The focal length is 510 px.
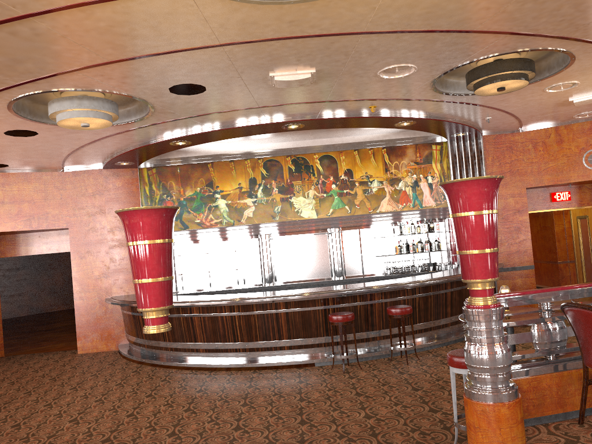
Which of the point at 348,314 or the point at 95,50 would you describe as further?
the point at 348,314

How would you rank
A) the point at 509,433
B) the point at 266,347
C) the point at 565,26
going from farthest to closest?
the point at 266,347 > the point at 565,26 > the point at 509,433

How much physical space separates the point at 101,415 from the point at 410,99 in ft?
18.4

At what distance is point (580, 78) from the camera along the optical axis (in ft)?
22.4

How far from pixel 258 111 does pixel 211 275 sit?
14.5ft

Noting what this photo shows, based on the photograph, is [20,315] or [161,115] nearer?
[161,115]

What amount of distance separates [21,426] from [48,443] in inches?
34.6

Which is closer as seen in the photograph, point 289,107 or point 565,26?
point 565,26

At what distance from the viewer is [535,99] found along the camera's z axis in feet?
25.4

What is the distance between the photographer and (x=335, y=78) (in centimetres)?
593

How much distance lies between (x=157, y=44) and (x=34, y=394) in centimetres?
519

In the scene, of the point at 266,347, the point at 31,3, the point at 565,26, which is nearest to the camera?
the point at 31,3

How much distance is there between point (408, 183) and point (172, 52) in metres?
6.61

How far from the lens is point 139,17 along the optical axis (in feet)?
13.2

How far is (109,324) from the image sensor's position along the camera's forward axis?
995 cm

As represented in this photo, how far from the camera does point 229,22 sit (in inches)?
167

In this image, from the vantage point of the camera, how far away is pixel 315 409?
5.34 meters

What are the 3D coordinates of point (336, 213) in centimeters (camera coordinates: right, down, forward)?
(81, -32, 1034)

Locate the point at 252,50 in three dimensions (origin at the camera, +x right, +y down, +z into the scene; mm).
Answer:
(-416, -1701, 4884)

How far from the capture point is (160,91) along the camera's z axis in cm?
585

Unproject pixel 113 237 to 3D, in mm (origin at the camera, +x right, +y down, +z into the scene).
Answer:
(-3574, 161, 10046)

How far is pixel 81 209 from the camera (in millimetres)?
10028

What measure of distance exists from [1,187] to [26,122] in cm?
358
